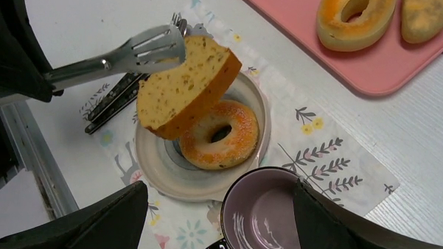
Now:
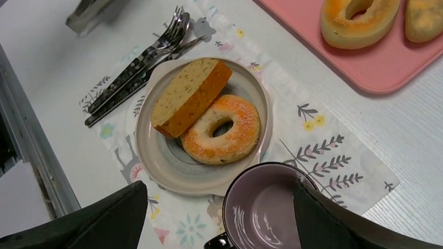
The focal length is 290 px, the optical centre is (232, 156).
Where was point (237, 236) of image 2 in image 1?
[236, 241]
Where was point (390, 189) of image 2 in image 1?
[390, 191]
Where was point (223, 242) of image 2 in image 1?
[222, 247]
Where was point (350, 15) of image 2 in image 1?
[346, 18]
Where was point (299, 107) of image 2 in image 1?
[297, 110]
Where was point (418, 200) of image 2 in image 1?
[418, 201]
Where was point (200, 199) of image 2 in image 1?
[199, 204]
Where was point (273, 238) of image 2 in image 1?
[273, 242]
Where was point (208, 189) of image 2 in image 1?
[208, 195]
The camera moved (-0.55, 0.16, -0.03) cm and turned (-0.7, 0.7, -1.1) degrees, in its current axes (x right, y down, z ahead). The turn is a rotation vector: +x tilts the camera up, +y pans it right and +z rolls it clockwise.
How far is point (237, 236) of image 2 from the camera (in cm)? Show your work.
In image 1: (236, 241)
Lens distortion: small
With the camera's turn undone = (236, 241) rotated by (0.7, -0.7, 1.1) degrees = (231, 237)
Disparity in x = 231 - 237 = -6 px, too small to triangulate
Depth by eye ≈ 26.1 cm
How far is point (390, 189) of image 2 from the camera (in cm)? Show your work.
In image 1: (390, 191)
Lens distortion: small
With the camera's turn undone = (390, 191) rotated by (0.7, -0.7, 1.1) degrees = (385, 190)
Disparity in x = 385 - 390 = -5 px, too small to triangulate
Depth by eye ≈ 30.1 cm
